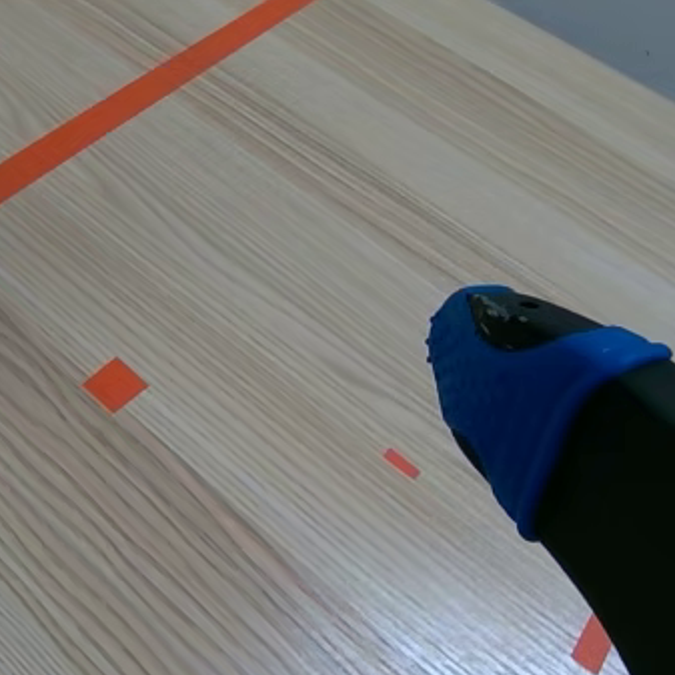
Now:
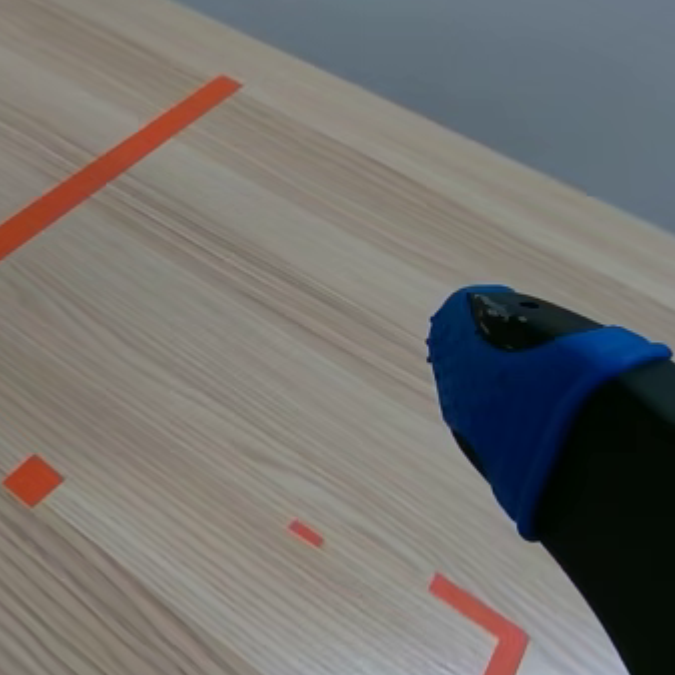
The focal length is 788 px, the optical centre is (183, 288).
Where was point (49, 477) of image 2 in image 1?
[132, 383]
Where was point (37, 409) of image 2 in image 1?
[119, 310]
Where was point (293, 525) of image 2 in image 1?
[388, 454]
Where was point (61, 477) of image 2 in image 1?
[144, 384]
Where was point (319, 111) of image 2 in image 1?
[427, 13]
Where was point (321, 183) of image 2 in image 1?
[427, 92]
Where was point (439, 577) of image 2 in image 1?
hidden
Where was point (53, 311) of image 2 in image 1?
[138, 207]
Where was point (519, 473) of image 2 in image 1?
on the gripper
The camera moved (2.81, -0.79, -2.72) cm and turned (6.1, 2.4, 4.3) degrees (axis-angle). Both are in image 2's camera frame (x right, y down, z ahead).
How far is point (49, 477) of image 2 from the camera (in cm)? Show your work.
Match in image 1: (132, 383)
Lens distortion: small
With the camera's turn undone = (132, 383) rotated by (-6.1, -2.4, -4.3) degrees = (108, 475)
Parallax in x = 108 - 49 = 59 px
Pixels from centre = 108 - 183 = -75 px
Depth = (focal length * move right - pixels from centre * move ahead) / parallax = (788 * 2.81 - (-75) * (-2.72)) / 59 = (2214.28 - 204) / 59 = 2010.28 / 59 = 34.1 cm
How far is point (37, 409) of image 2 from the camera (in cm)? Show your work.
Match in image 1: (119, 310)
Lens distortion: small
With the camera's turn undone = (119, 310) rotated by (-6.1, -2.4, -4.3) degrees = (90, 401)
Parallax in x = 90 - 37 = 53 px
Pixels from centre = 90 - 183 = -93 px
Depth = (focal length * move right - pixels from centre * move ahead) / parallax = (788 * 2.81 - (-93) * (-2.72)) / 53 = (2214.28 - 252.96) / 53 = 1961.32 / 53 = 37.0 cm
